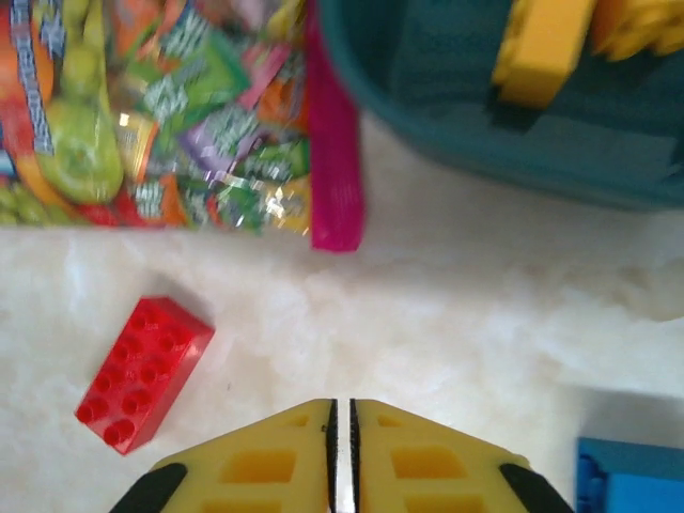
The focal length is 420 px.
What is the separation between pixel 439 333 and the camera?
17.7 cm

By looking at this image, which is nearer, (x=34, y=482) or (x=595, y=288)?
(x=595, y=288)

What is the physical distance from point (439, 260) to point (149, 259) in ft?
0.46

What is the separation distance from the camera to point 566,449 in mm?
165

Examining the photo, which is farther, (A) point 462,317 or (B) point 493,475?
(A) point 462,317

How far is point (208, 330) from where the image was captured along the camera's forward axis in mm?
193

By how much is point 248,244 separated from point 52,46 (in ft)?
0.35

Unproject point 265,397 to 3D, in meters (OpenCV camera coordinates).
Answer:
(-0.035, 0.062, 0.191)

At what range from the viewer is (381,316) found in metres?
0.18

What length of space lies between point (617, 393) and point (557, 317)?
36mm

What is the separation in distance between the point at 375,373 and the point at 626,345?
10.0cm

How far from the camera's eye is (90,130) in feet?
0.56

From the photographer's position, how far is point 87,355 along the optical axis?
0.688 feet

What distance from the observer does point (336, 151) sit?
17.2 cm

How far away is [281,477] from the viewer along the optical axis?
7.0 cm

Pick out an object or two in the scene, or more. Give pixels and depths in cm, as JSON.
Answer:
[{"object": "candy bag", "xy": [161, 107], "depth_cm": 16.6}]

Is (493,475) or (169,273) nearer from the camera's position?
(493,475)

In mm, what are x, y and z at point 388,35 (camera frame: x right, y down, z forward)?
(20, -95, 176)
